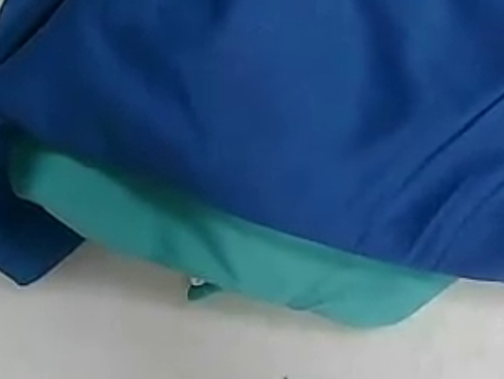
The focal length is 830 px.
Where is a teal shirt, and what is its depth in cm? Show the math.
Location: (249, 258)
Edge pixels: (12, 187), (409, 316)
Span in pixels = √((409 − 12)² + (316 − 187)²) = 417 px
Physical span ≈ 13.7 cm
Depth = focal length × physical span / span in pixels = 830 × 13.7 / 417 = 27.3 cm
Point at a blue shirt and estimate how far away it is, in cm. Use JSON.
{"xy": [357, 56], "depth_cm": 26.0}
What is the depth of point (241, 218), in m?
0.259
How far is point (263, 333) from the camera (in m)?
0.308
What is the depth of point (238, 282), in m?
0.278
